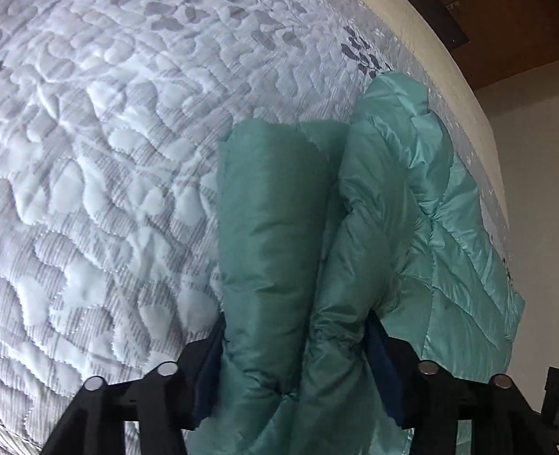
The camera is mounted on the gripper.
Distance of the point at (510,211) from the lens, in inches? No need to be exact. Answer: Roughly 44in from the viewpoint.
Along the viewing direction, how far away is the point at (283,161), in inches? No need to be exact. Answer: It's about 4in away.
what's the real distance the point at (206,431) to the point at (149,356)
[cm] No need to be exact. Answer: Around 4cm, point to point.
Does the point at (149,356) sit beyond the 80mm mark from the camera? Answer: yes
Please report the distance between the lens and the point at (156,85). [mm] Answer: Around 129mm.
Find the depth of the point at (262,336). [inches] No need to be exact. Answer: The camera is 3in from the point at (262,336).
